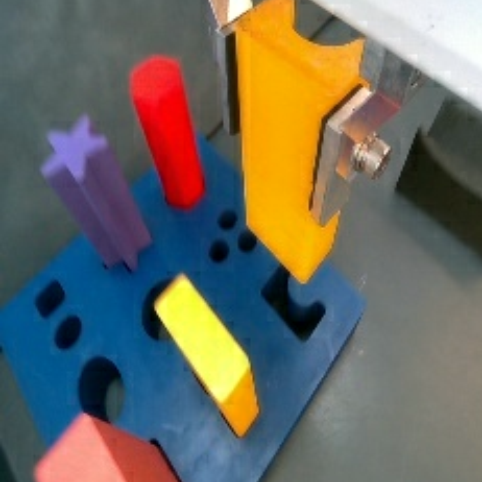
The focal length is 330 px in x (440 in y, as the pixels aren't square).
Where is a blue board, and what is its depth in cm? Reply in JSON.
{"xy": [80, 326], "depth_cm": 29.0}
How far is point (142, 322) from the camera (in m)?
0.28
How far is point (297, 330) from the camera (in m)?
0.31
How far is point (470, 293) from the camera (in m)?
0.33
